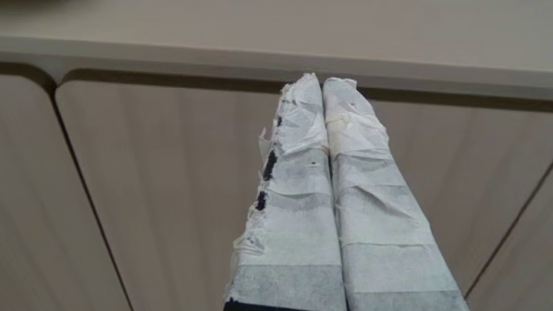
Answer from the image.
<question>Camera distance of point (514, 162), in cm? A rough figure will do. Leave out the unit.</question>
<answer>40</answer>
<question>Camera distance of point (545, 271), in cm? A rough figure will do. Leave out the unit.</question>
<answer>52</answer>
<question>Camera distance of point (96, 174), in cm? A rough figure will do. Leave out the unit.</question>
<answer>44</answer>
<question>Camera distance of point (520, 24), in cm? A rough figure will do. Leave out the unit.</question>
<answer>38</answer>
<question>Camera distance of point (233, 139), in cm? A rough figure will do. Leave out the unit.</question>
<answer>40</answer>
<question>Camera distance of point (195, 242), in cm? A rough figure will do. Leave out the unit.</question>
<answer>52</answer>
